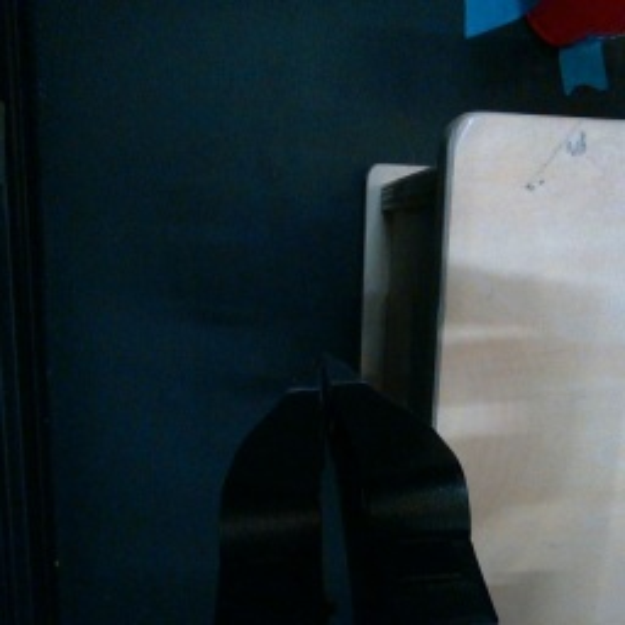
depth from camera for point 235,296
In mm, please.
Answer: 290 mm.
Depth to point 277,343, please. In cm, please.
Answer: 29.7 cm.
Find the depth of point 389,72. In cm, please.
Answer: 28.3 cm.
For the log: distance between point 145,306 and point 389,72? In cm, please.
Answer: 22.4 cm.
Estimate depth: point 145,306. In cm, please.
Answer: 28.4 cm.
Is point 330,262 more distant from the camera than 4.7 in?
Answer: Yes.
